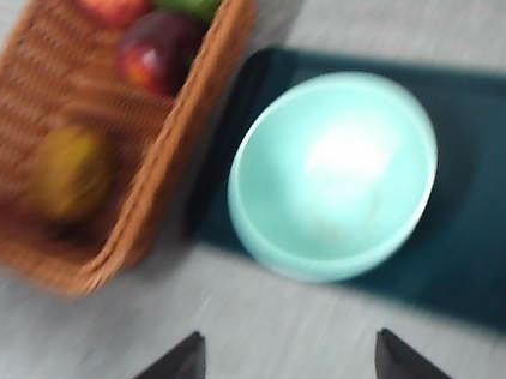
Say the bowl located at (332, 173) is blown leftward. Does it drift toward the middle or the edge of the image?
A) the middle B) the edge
A

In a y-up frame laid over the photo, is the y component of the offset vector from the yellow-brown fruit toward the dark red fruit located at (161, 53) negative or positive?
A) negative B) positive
B

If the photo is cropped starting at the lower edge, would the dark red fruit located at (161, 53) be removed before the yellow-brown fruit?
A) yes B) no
B

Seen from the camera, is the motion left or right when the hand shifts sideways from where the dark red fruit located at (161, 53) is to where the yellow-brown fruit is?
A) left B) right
A

